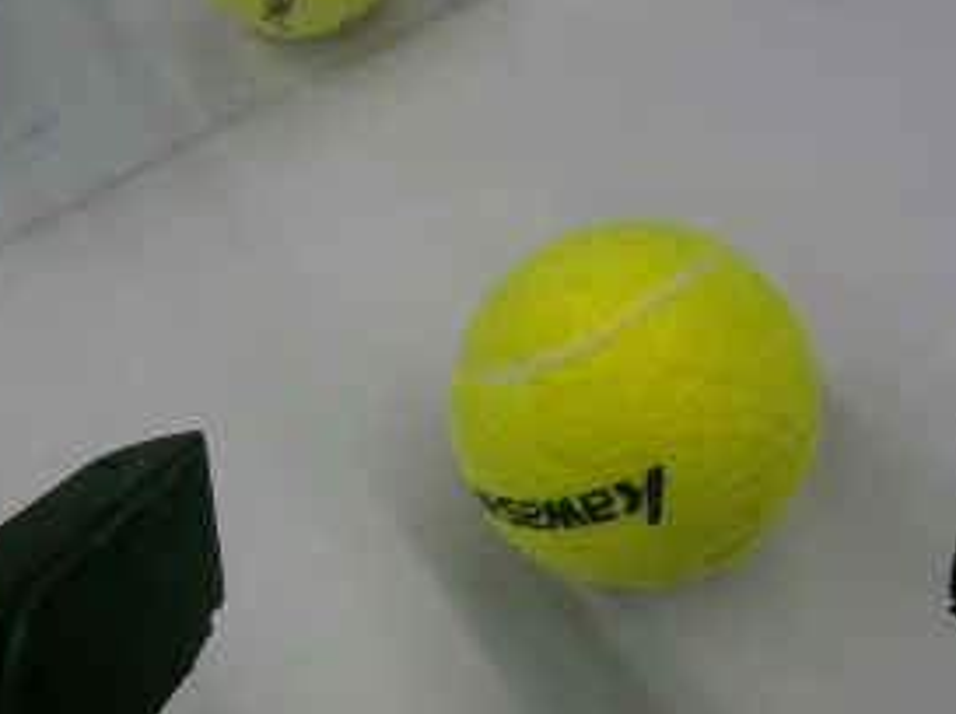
**Question:** What width must the gripper clear to close on the yellow felt tennis ball at x=639, y=400? Use a full sentence.
**Answer:** From the image, the width of the yellow felt tennis ball at x=639, y=400 is estimated at 2.4 inches.

**Question:** i need the depth for the yellow felt tennis ball at x=639, y=400
Use a full sentence.
**Answer:** Measured from the camera, the yellow felt tennis ball at x=639, y=400 is 4.4 inches away.

